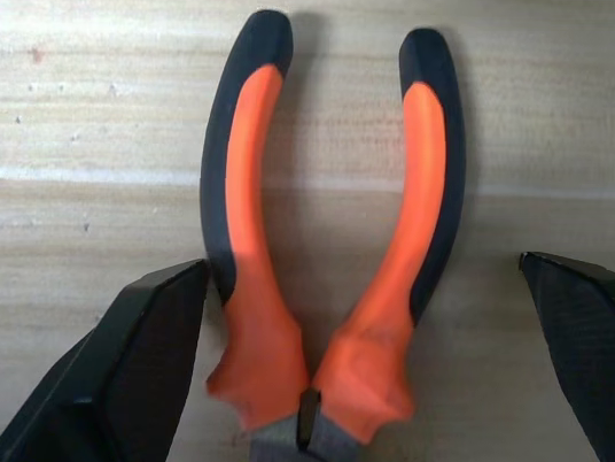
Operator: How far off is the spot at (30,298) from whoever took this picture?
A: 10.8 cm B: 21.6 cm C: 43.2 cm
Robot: A
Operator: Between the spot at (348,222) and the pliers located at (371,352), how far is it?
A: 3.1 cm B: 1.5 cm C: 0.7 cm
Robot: A
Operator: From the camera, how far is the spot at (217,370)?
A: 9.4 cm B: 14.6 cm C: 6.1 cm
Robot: A
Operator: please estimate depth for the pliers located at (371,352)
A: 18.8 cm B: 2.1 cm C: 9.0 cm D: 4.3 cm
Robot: C
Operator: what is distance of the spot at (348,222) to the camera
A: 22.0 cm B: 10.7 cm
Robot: B
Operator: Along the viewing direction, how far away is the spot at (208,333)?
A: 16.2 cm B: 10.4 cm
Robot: B
